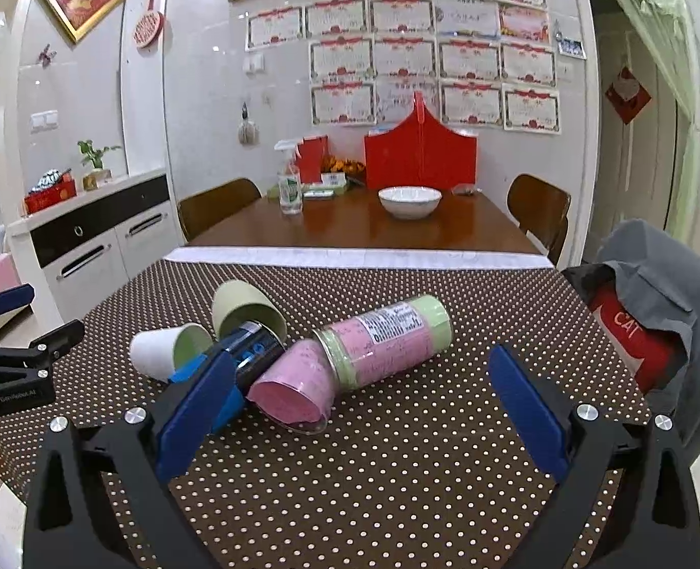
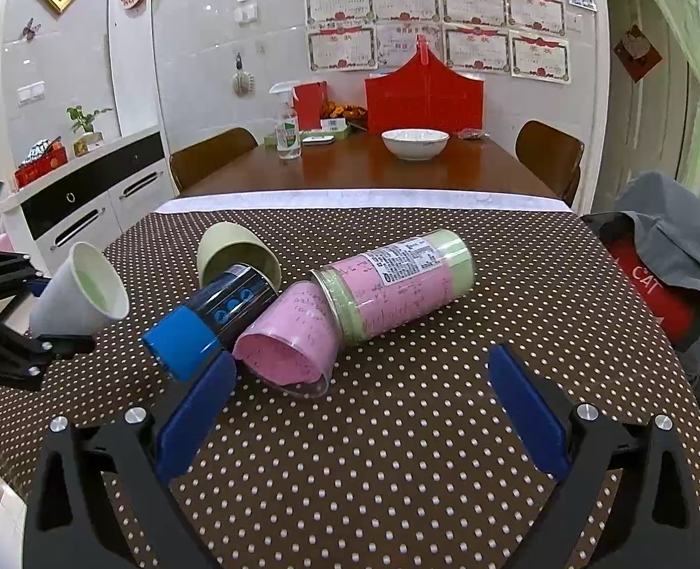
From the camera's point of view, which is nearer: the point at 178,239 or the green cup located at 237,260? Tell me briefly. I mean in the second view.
Going with the green cup located at 237,260.
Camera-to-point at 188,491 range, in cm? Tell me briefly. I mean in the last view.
The depth is 15.9 centimetres.
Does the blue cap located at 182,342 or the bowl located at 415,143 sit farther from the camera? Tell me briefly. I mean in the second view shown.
the bowl
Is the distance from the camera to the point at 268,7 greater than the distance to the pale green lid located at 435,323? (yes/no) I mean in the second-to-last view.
yes
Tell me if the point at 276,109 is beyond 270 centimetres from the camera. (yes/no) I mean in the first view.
no
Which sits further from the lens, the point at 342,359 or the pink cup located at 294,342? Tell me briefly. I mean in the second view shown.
The point at 342,359 is deeper.
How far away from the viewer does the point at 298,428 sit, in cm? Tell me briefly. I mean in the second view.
Depth: 20.3 centimetres.
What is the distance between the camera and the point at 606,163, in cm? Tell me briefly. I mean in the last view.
161.5 centimetres from the camera.
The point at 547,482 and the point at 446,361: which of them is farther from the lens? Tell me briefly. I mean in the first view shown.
I think the point at 446,361.
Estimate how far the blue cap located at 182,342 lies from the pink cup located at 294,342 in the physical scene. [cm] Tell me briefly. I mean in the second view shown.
Close to 8.3 centimetres.
